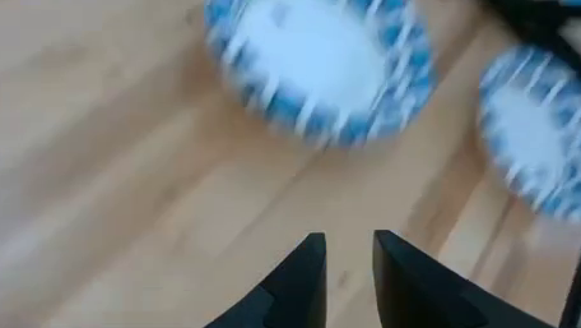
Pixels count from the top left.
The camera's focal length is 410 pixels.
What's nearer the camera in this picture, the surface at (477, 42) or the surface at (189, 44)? The surface at (189, 44)
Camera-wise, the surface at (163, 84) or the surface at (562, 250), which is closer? The surface at (163, 84)
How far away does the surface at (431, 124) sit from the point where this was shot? 39.3 centimetres
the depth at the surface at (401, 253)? 8.8 centimetres
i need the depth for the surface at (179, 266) 26.0 centimetres
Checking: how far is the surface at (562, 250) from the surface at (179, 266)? 38.1 centimetres
